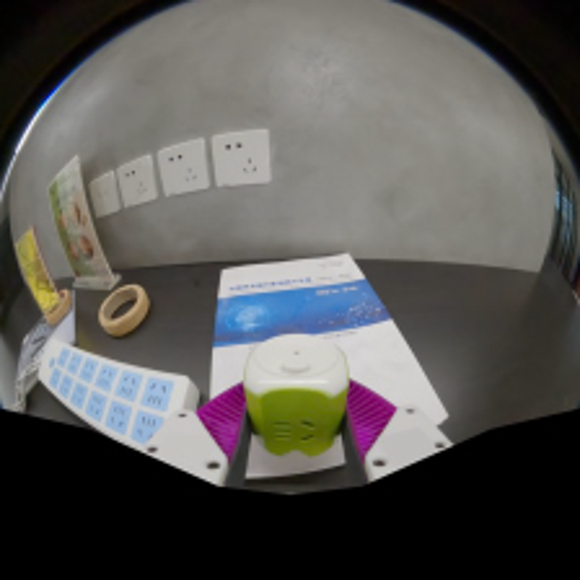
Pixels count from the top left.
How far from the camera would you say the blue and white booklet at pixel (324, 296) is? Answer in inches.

roughly 12 in

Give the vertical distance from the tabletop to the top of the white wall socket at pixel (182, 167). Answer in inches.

roughly 9 in

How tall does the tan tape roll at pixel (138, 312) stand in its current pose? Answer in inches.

roughly 1 in

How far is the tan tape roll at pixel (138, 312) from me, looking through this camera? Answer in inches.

roughly 11 in

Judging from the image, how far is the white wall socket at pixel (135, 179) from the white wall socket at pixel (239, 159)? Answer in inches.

roughly 8 in

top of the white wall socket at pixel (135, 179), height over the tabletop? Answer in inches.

roughly 9 in

